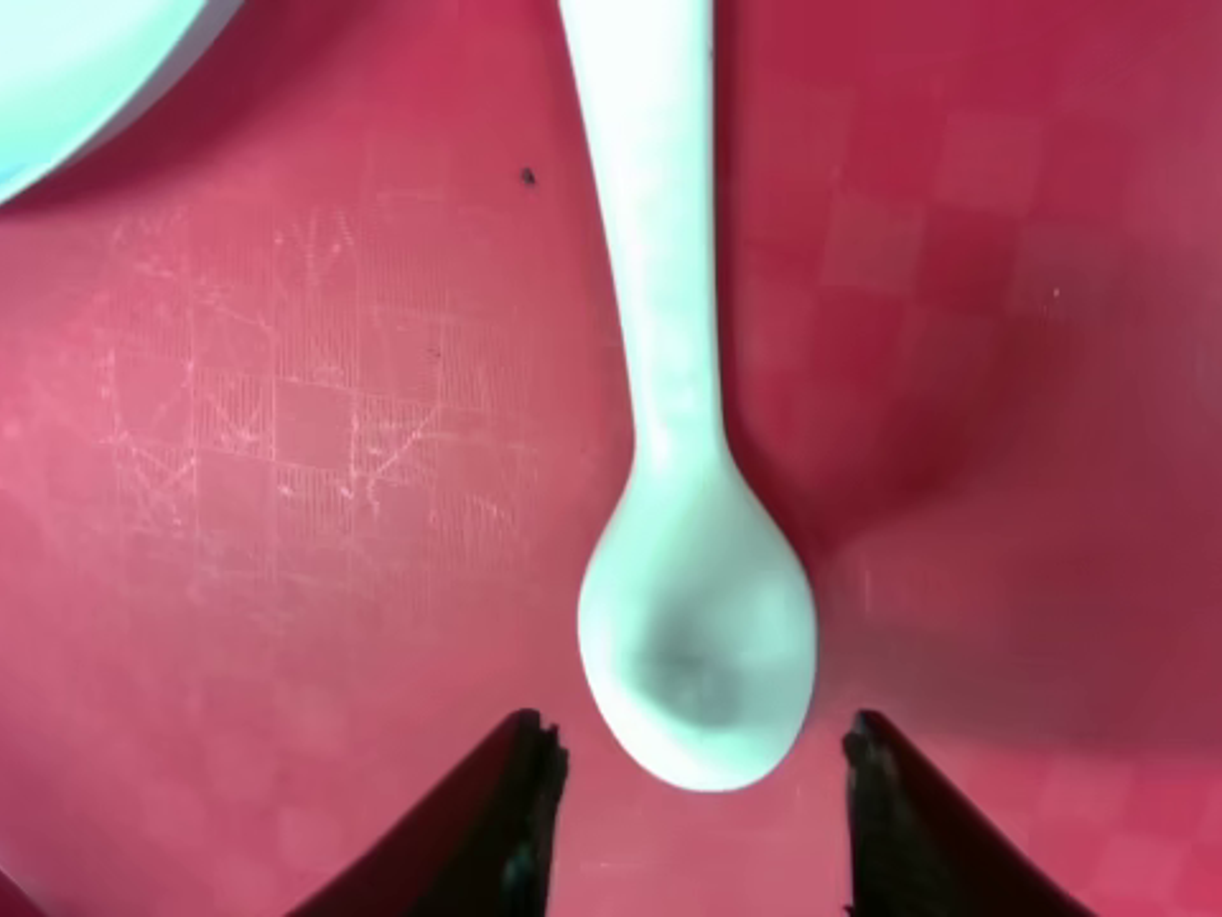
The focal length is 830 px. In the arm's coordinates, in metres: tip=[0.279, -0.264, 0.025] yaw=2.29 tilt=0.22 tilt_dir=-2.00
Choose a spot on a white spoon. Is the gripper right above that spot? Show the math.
White spoon: at (693, 599)
Going straight down, the gripper lands at: (711, 662)
Gap right in the picture: about -0.003 m
Gap up in the picture: about 0.009 m
Picture right, in the arm's axes = (cos(yaw), sin(yaw)) = (cos(2.29), sin(2.29)) = (-0.659, 0.752)
Picture up, in the arm's axes = (-sin(yaw), cos(yaw)) = (-0.752, -0.659)
Move = gap right * picture right + gap up * picture up = -0.003 * (-0.659, 0.752) + 0.009 * (-0.752, -0.659) = (-0.005, -0.008) m
New position = tip + move = (0.279, -0.264) + (-0.005, -0.008) = (0.274, -0.272) m
Length of the move = sqrt((-0.005)^2 + (-0.008)^2) = 0.009 m
Lined up (within 0.02 m)? 0.009 < 0.02, so yes
